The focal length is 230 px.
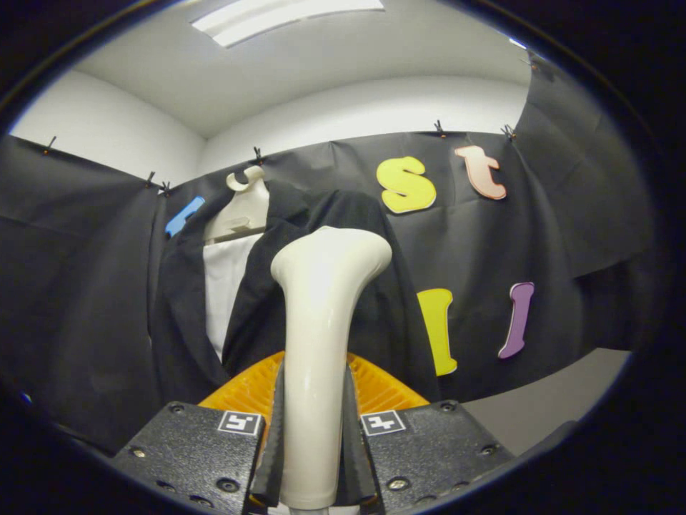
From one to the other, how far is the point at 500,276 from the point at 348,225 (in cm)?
63.9

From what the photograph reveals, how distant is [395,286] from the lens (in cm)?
25.1

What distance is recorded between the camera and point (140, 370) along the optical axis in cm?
52.6

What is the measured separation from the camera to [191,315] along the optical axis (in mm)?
249

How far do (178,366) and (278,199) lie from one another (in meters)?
0.321

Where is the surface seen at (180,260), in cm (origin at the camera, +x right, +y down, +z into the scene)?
(-24.8, 0.4, 29.1)

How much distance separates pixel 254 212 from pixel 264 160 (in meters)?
0.746

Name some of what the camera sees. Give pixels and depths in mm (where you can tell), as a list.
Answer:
- hanger (243, 207)
- white garment steamer (318, 343): 114 mm
- dark jacket (275, 286)

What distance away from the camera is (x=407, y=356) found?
0.715ft

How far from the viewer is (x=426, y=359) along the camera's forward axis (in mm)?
211

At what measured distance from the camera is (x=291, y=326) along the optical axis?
12.4 centimetres

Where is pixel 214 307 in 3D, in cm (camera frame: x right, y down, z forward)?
(-17.1, 7.7, 26.9)

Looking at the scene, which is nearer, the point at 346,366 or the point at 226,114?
the point at 346,366

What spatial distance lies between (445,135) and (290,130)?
122.2 centimetres

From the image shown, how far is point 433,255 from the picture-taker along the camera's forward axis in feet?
2.245

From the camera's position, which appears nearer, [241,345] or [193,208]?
[241,345]

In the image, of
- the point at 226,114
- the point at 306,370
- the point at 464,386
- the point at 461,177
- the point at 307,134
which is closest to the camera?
the point at 306,370

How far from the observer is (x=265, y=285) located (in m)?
0.241
